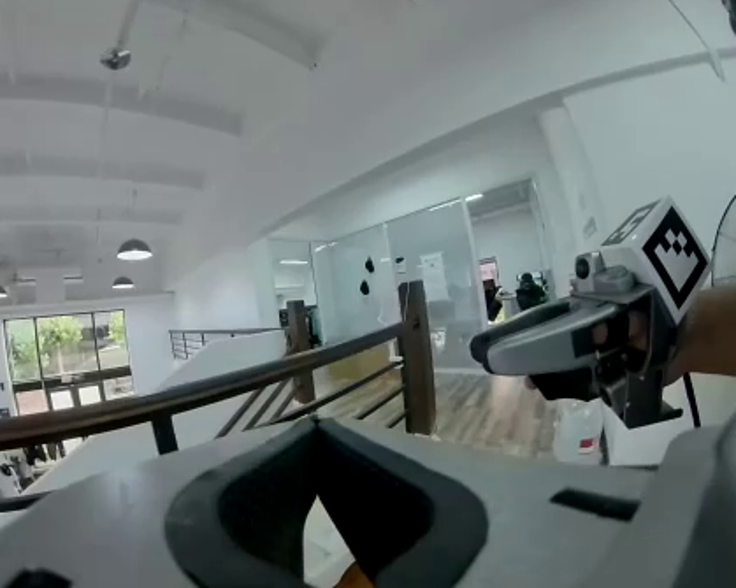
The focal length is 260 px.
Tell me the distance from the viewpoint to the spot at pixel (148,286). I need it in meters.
5.084
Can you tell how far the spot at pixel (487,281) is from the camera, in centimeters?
696.8
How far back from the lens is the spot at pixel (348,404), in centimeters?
322.5
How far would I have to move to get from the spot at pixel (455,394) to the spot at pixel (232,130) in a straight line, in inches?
176.6
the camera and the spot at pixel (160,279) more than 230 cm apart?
yes
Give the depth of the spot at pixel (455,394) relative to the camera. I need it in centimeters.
310.0
